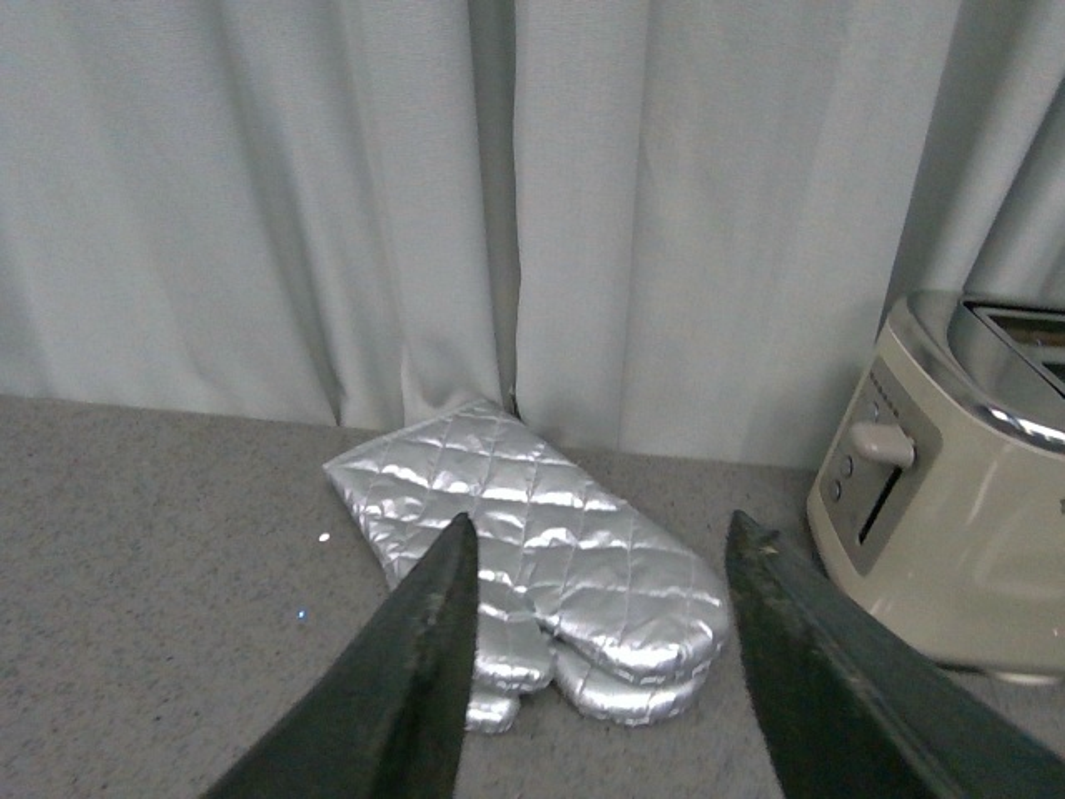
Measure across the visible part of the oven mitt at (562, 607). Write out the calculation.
Real size ≈ 27.6 cm
Opposite edges: (354, 450), (689, 702)
Apparent size = √((689 - 354)² + (702 - 450)²) = 419 px
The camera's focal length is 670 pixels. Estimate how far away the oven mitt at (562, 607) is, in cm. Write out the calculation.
Depth = focal length · real size / apparent size = 670 · 27.6 / 419 = 44.1 cm
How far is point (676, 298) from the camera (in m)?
0.486
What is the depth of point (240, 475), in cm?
50.9
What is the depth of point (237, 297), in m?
0.505
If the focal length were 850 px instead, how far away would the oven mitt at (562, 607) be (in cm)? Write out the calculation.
Depth = focal length · real size / apparent size = 850 · 27.6 / 419 = 56.0 cm
